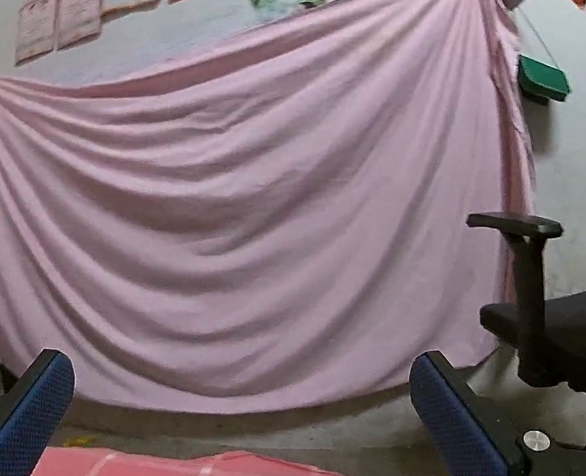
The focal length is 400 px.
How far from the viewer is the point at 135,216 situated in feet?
3.401

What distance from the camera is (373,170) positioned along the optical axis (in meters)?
1.016

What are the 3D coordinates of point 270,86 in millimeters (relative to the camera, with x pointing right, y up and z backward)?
(-51, 393, -1001)

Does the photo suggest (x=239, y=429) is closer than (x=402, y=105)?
No

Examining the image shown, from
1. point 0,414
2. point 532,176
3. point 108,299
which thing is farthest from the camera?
point 108,299

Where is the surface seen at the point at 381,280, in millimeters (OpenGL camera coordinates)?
(230, -110, -1022)

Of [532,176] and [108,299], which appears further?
[108,299]

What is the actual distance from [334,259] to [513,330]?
0.504m

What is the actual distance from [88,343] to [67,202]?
42.4 centimetres

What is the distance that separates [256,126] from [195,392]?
0.744 m

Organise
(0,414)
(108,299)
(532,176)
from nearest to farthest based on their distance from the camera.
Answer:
(0,414)
(532,176)
(108,299)

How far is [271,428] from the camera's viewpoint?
1093 millimetres

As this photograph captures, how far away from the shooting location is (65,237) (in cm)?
104.6

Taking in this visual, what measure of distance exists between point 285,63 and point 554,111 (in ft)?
2.641

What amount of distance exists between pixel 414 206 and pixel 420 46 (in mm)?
439

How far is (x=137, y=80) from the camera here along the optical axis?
1.017 metres

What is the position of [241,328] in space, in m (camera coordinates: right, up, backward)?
(-0.131, -0.239, -1.037)

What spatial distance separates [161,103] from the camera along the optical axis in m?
1.013

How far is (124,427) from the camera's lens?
3.707 feet

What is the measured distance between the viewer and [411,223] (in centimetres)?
101.2

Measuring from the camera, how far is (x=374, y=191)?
1.018 metres

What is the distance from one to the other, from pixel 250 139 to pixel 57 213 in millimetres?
612
